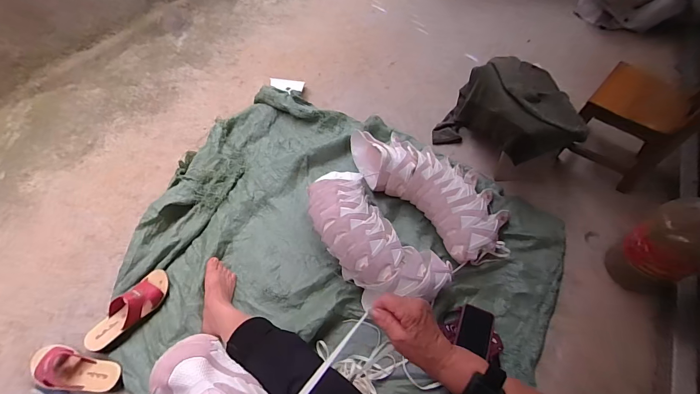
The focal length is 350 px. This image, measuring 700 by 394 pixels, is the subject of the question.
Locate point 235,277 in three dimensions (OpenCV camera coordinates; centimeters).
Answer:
(-32.3, 22.5, 97.4)

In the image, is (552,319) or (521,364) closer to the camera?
(521,364)

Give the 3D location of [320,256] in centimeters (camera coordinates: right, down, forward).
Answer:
(-8.8, 17.5, 102.7)

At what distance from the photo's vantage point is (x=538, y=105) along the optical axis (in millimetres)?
1091

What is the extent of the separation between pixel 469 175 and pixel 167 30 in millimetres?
1723

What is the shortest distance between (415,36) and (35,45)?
193.1 centimetres

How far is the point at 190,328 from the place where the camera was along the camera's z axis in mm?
879

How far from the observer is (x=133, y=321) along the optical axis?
872 mm

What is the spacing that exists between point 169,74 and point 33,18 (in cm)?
109.7

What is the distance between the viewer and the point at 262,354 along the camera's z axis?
0.58m

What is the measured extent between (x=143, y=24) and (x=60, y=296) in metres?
1.52

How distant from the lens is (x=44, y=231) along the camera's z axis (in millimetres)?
1086

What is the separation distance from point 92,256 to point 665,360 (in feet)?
5.16

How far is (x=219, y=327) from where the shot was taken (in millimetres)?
798

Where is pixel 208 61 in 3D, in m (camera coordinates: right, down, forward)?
(-0.674, -0.647, 1.653)

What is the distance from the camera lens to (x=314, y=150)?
121.0 centimetres

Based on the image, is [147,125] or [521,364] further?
[147,125]

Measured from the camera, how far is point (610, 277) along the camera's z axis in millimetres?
1004

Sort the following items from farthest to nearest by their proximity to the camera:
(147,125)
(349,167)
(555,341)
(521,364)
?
(147,125), (349,167), (555,341), (521,364)

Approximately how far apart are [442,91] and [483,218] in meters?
0.71

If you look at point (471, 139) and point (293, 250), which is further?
point (471, 139)

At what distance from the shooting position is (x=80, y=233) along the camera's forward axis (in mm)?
1081

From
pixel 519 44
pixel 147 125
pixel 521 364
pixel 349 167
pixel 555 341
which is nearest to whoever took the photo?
pixel 521 364
